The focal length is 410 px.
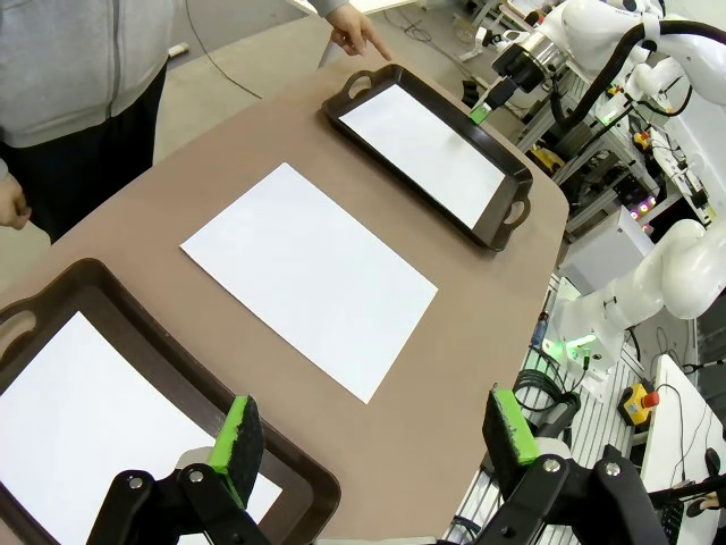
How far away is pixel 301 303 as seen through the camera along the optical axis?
1.647 feet

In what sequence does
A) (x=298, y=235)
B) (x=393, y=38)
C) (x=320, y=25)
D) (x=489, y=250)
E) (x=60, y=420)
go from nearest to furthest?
(x=60, y=420)
(x=298, y=235)
(x=489, y=250)
(x=320, y=25)
(x=393, y=38)

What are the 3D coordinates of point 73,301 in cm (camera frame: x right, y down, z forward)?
(-32.0, 3.0, 38.1)

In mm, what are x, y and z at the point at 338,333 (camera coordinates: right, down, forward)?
(-26, 72, 505)

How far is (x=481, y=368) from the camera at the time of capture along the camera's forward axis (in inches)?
22.35

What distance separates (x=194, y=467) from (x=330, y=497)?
1.153 ft

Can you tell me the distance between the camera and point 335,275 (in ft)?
1.771

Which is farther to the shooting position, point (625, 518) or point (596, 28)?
point (596, 28)

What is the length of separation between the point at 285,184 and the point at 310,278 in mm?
150

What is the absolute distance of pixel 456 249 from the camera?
653 mm

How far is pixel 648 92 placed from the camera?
1526 millimetres

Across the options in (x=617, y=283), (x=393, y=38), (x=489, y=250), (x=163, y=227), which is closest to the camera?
(x=163, y=227)

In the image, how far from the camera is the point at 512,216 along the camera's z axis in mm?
739

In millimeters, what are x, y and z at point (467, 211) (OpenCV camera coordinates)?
(191, -111, 700)

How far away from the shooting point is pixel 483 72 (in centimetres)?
315.5

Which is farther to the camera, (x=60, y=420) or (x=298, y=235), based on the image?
(x=298, y=235)

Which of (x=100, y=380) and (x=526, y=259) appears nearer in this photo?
(x=100, y=380)

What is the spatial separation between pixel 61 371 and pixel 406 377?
412mm

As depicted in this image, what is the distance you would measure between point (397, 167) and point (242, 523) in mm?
611

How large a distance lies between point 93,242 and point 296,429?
328 mm

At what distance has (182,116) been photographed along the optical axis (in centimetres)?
166.7

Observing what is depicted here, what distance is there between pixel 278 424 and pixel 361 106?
1.857ft

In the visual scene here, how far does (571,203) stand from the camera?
2.253 metres
